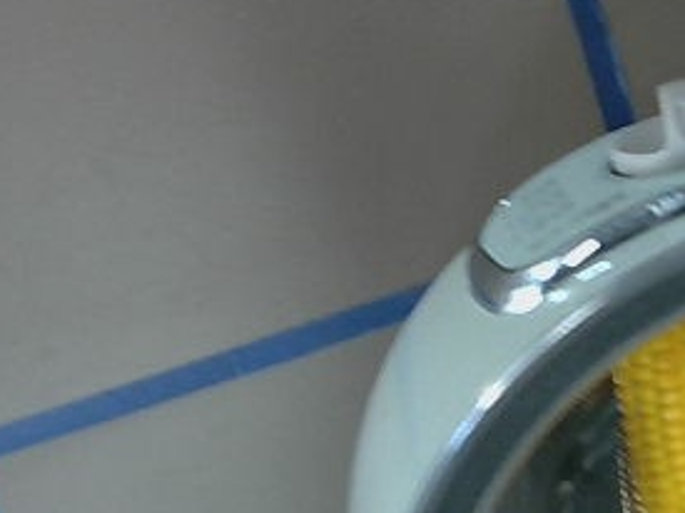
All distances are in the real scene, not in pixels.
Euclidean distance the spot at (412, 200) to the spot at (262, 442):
4 inches.
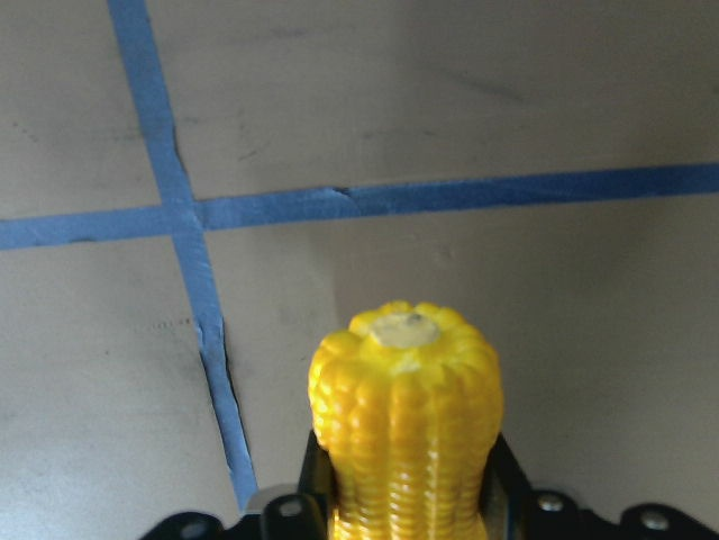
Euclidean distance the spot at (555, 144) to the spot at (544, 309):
2 inches.
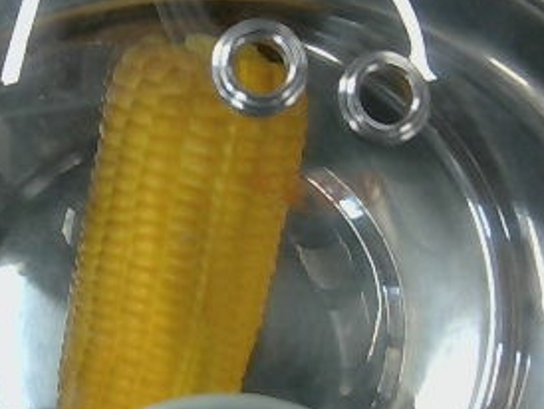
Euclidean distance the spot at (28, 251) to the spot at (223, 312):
3 inches.
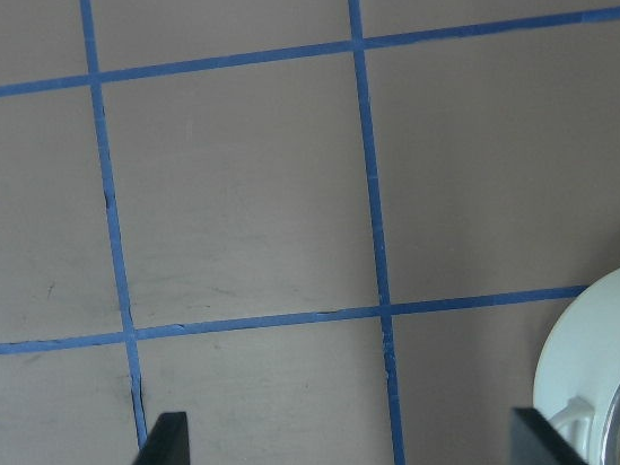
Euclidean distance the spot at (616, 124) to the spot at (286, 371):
14 inches.
